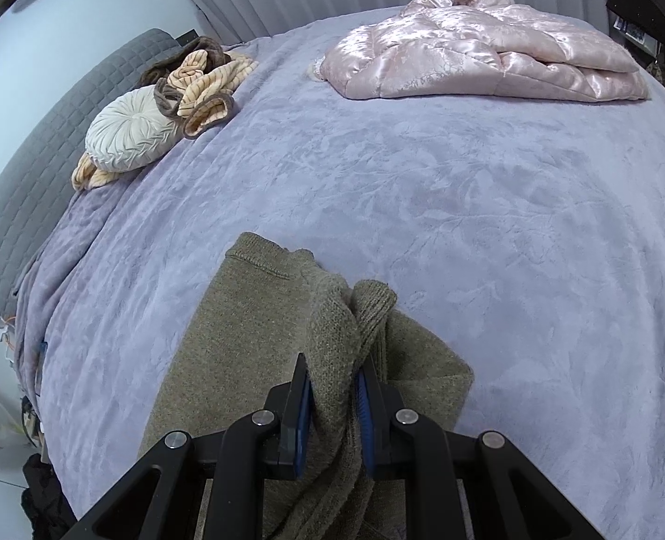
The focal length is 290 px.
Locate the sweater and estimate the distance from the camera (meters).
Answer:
(228, 345), 0.213 meters

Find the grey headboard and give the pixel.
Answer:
(21,166)

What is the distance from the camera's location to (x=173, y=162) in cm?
58.3

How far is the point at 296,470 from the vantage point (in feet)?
0.202

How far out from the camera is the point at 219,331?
22.0 centimetres

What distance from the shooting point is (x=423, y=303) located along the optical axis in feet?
0.639

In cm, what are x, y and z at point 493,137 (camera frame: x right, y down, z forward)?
(16.7, -14.1, 24.3)

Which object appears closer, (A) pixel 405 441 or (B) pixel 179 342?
(A) pixel 405 441

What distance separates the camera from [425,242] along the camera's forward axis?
0.710 ft

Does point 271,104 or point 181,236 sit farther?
point 271,104

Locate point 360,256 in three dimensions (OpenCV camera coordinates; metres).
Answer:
(0.023, -0.011, 0.236)

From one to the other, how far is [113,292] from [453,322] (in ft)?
1.628

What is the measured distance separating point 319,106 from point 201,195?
0.784 ft

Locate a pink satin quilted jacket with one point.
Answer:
[480,50]

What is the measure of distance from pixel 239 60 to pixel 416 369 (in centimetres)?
96.8

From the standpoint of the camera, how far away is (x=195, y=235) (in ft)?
1.167

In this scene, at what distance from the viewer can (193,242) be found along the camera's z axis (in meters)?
0.348

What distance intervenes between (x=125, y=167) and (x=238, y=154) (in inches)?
17.94

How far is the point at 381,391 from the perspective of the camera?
3.59 inches

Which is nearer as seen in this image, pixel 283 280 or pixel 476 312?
pixel 476 312

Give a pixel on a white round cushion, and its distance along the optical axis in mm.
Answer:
(129, 134), 551 mm
